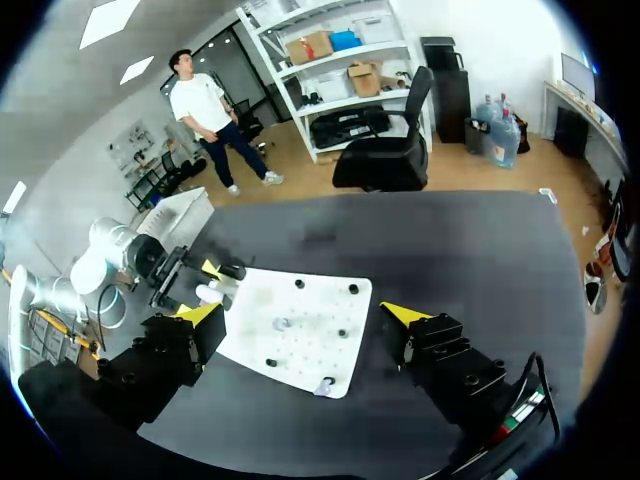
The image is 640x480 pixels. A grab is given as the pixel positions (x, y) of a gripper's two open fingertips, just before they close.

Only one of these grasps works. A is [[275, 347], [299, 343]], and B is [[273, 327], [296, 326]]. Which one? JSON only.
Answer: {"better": "B", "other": "misses"}

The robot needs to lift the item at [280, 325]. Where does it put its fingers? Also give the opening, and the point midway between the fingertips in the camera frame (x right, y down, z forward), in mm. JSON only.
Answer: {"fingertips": [[281, 345], [287, 308]], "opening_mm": 53, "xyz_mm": [-31, 124, 262]}

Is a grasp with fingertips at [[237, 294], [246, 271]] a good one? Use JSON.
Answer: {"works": false, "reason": "off_balance"}

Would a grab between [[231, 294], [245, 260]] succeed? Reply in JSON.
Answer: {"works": false, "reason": "off_balance"}

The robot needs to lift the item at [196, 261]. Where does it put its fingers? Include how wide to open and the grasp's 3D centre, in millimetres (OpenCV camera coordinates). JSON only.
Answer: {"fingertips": [[206, 281], [216, 260]], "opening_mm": 44, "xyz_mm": [-176, 68, 354]}

